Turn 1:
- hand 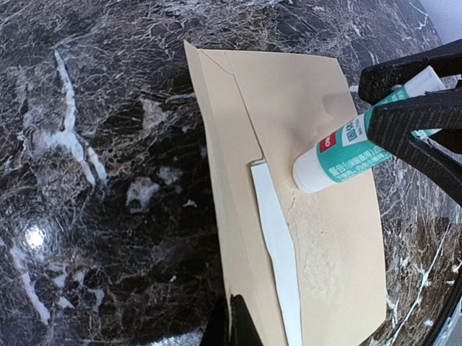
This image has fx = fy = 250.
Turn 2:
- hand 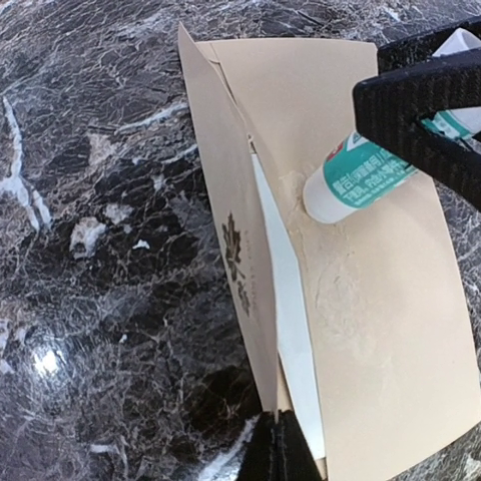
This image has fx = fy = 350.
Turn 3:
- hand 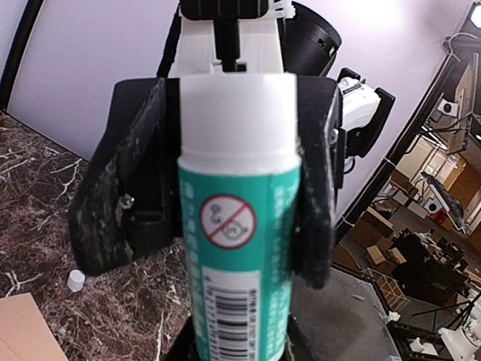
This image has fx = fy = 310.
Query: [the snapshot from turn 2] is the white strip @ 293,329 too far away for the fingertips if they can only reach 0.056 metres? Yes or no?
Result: no
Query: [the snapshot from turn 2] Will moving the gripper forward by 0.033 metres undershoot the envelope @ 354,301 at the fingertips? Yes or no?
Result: yes
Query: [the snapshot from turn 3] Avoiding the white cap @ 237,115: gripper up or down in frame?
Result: down
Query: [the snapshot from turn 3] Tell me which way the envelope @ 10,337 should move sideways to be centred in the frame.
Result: right
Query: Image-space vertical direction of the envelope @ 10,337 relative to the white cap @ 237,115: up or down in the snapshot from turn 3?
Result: down
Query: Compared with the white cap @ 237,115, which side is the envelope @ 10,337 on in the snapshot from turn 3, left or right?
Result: left
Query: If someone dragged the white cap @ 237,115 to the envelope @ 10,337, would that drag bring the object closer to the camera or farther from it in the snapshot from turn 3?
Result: farther
